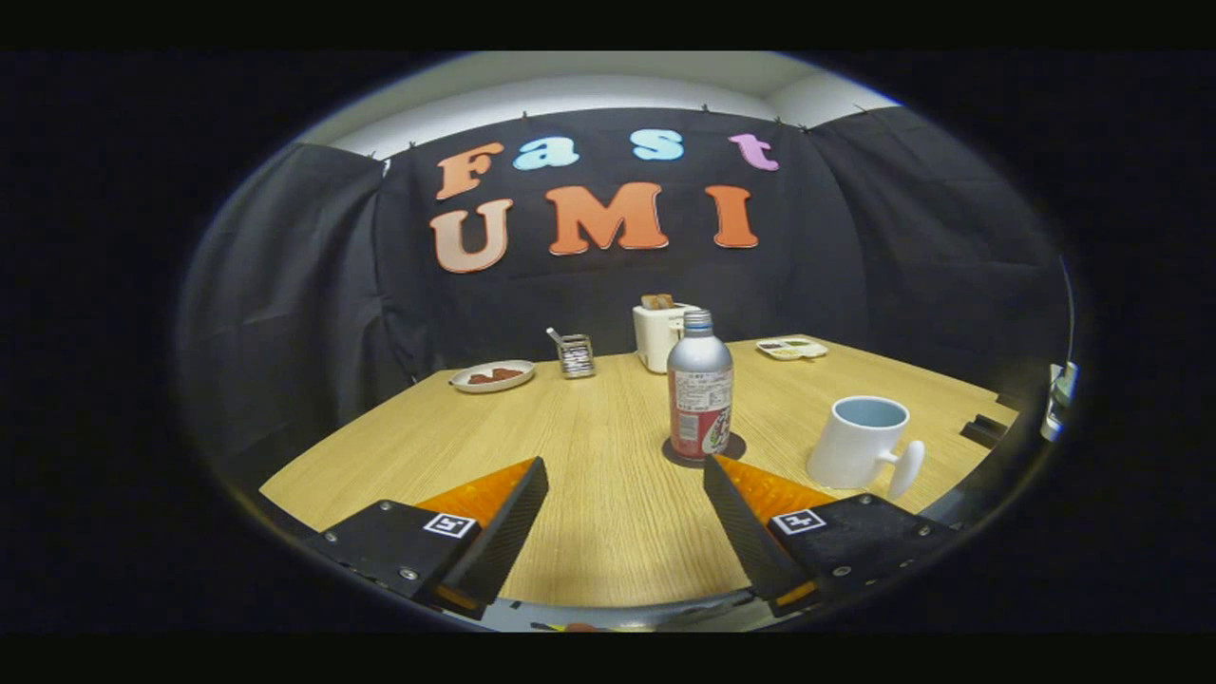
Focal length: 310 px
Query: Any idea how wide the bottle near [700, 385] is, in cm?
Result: 5.9 cm.
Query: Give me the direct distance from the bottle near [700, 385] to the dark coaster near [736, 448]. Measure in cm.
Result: 10.3 cm.
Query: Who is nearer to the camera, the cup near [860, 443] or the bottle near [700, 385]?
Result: The cup.
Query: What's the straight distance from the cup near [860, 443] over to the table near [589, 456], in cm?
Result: 27.0 cm.
